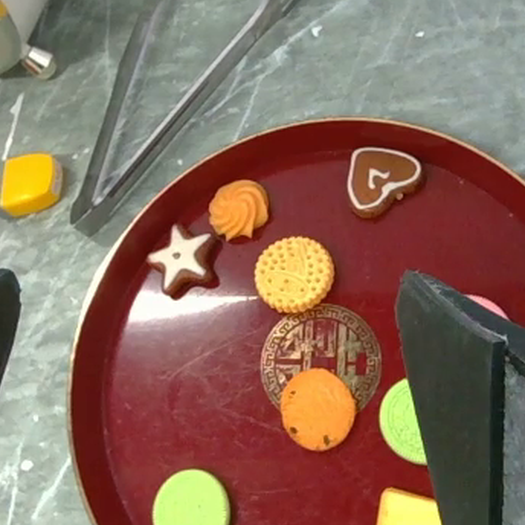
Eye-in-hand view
[request] If someone slid the orange round near (316, 405) over to the orange swirl near (240, 205), would it travel up or down in the frame?
Options: up | down
[reply] up
[request] Based on the photo, is the orange round near (316, 405) too wide to grip with fingers that open to 9.5cm?
Options: Yes | No
[reply] No
[request] Would the orange swirl near (240, 205) turn out too wide for fingers spreading to 9cm?
Options: No | Yes
[reply] No
